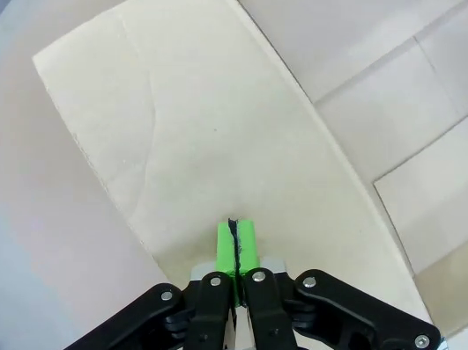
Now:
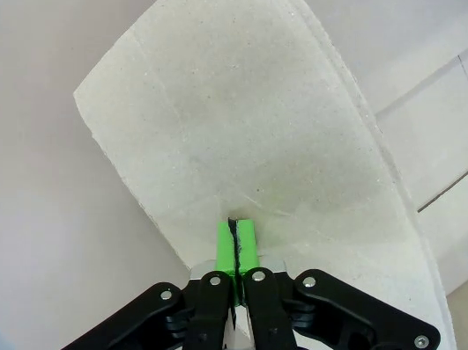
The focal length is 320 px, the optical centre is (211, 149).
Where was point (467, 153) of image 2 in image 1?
[434, 123]
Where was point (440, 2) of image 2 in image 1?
out of view
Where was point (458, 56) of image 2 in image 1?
[416, 40]
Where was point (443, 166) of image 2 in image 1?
[410, 134]
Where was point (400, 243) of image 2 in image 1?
[320, 162]
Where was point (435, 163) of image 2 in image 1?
[401, 131]
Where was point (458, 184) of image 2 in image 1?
[428, 151]
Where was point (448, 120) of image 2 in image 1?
[410, 93]
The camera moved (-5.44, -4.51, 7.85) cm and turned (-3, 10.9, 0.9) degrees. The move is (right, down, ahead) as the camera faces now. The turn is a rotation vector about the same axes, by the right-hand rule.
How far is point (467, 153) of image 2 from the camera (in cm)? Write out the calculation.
Match in image 1: (434, 123)
Lens distortion: too large to triangulate
Depth ≈ 20.7 cm
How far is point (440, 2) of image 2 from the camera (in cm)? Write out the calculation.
Match in image 1: out of view, so can't triangulate
Depth ≈ 18.2 cm
